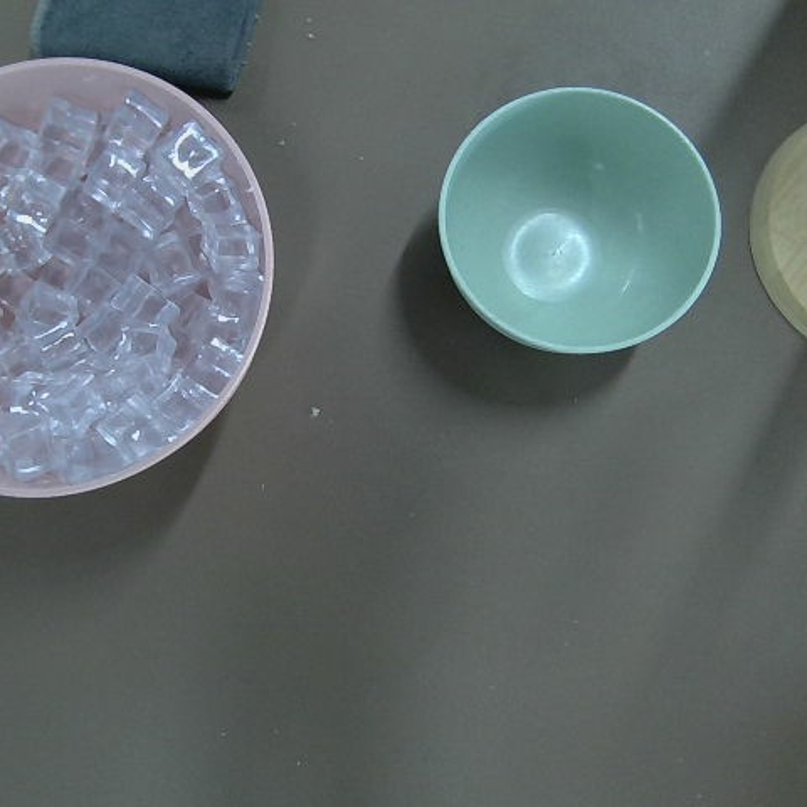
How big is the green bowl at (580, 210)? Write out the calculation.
Actual size ≈ 13.3 cm
Opposite edges: (439, 220), (720, 220)
Size in the image = 720 − 439 = 281 px
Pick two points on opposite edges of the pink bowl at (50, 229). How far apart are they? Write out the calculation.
Actual size ≈ 19.6 cm
Opposite edges: (50, 59), (50, 496)
Size in the image = 496 − 59 = 437 px
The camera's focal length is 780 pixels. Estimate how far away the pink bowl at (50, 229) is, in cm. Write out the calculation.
Distance from the camera = focal length × actual size ÷ size in the image = 780 × 19.6 ÷ 437 = 35.0 cm
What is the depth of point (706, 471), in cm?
40.7
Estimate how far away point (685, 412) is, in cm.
41.2
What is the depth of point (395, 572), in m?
0.405
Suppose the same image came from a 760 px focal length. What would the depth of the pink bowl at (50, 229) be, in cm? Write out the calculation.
Distance from the camera = focal length × actual size ÷ size in the image = 760 × 19.6 ÷ 437 = 34.1 cm
